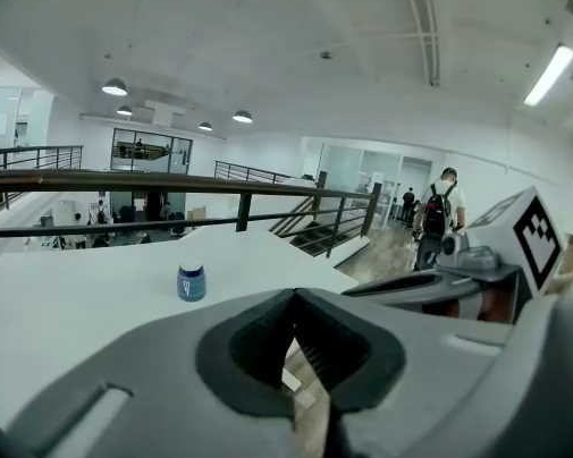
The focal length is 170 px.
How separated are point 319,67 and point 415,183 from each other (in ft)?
14.302

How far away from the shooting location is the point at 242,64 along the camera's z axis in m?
2.824

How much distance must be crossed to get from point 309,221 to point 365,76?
145.53 inches

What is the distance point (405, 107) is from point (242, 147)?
5024mm

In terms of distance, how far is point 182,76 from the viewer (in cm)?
321.1

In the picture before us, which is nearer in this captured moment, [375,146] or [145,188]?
[145,188]

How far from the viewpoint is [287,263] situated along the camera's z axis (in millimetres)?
718

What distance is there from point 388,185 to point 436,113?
2.529 metres

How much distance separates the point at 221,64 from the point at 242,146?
9.261 feet

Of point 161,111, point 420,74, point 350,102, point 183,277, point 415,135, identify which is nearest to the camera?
point 183,277

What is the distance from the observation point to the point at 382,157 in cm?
453.6

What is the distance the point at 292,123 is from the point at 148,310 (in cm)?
506.0

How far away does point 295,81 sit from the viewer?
3347 mm

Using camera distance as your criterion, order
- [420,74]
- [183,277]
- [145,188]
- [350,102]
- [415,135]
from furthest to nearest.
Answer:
1. [350,102]
2. [415,135]
3. [420,74]
4. [145,188]
5. [183,277]

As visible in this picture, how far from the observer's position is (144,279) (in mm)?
428

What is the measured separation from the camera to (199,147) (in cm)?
579.5

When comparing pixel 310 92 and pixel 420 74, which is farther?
pixel 310 92

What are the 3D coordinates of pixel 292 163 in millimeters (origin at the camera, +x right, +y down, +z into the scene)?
(162, -1968, 4912)

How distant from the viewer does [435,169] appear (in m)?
3.740

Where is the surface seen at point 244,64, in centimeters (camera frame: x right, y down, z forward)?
(-102.3, -372.9, 282.8)

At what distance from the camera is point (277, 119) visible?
443.2 cm

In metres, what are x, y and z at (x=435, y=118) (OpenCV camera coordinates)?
(3.076, -2.211, 2.368)
